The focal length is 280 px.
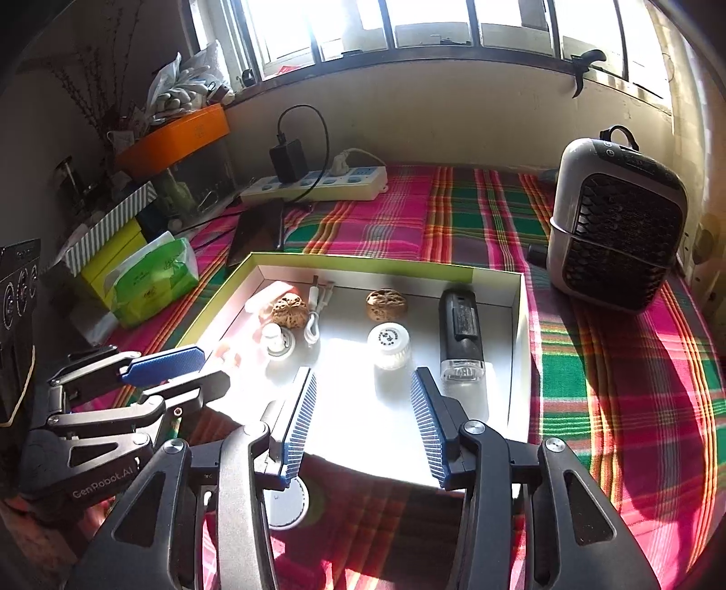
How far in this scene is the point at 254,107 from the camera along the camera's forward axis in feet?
1.443

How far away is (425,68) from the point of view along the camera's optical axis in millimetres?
319

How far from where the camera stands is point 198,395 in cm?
12.0

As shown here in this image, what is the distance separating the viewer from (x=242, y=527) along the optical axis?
0.042m

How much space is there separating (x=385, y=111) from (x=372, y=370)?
1.418 feet

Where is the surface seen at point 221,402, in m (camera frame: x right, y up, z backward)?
(-0.108, -0.076, -0.188)

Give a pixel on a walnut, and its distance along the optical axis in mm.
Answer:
(386, 305), 195 mm

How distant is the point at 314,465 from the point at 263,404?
6.0 cm

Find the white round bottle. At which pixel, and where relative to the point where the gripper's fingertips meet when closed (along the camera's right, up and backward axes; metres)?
(388, 344), offset (0.017, 0.011, -0.048)

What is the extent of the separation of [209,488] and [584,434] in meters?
0.198

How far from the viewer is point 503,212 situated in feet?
0.991

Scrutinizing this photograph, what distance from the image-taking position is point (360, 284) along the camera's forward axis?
238 millimetres

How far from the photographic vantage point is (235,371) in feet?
0.632

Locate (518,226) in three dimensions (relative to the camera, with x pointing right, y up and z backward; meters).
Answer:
(0.182, 0.091, -0.278)

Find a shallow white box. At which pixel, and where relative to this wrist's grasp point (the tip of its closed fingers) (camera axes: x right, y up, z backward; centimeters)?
(521, 344), offset (9.9, 1.1, -2.4)

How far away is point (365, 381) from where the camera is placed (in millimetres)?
182

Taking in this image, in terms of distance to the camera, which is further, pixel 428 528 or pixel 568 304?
pixel 568 304

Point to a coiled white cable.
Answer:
(317, 312)

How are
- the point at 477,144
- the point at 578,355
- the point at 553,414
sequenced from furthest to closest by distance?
the point at 477,144 > the point at 578,355 > the point at 553,414

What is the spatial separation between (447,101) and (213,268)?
43.6 centimetres

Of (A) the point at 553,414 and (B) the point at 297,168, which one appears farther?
(B) the point at 297,168
